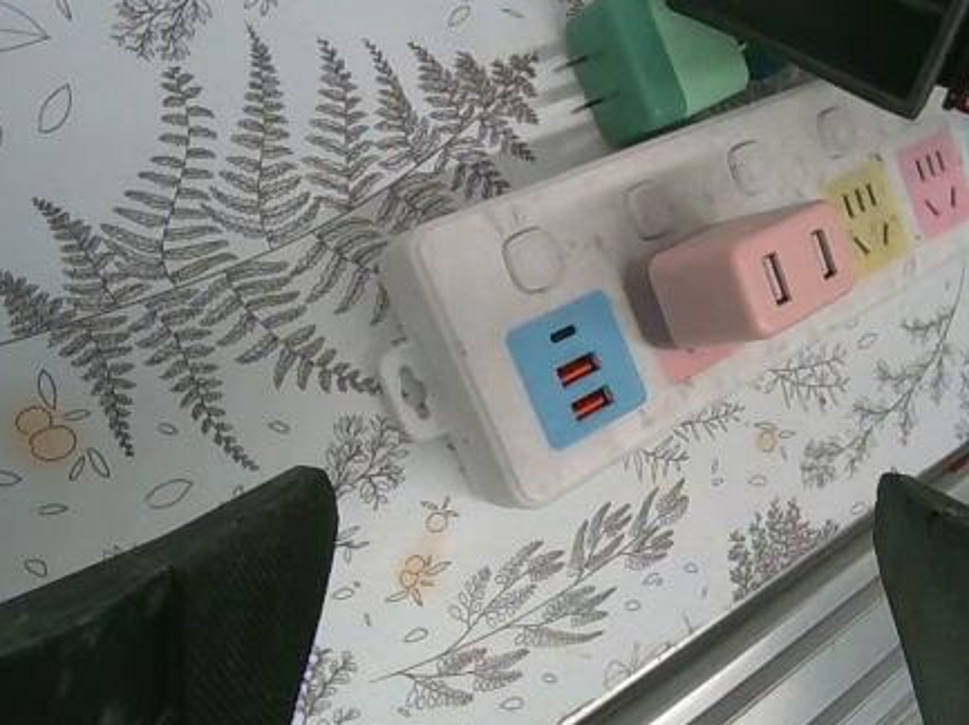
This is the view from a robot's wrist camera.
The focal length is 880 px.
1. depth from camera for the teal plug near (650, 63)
10.1in, roughly.
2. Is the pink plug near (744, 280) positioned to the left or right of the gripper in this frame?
Confirmed: right.
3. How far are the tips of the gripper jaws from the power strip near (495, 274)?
Roughly 3.5in.
